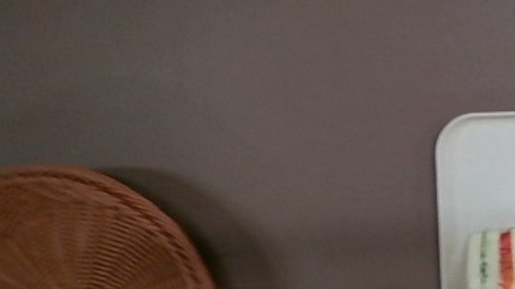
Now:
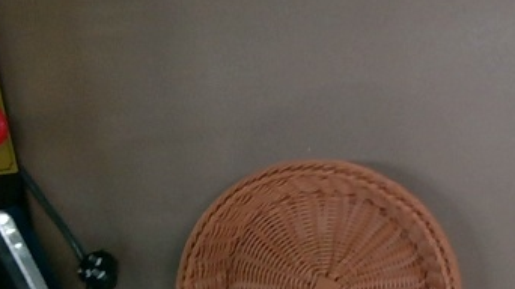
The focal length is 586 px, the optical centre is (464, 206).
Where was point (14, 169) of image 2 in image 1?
out of view
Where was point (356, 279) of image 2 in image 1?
out of view
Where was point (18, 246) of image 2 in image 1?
out of view
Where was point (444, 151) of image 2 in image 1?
[227, 158]
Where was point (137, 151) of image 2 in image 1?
out of view
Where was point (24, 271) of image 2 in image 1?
out of view
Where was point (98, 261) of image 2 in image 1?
out of view
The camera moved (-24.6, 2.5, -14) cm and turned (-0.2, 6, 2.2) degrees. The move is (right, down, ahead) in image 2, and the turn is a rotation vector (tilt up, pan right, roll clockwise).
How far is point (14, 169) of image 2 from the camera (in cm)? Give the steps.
In image 1: out of view, so can't triangulate
Estimated depth ≈ 60.5 cm
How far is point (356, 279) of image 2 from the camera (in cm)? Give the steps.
In image 1: out of view, so can't triangulate
Estimated depth ≈ 63.9 cm
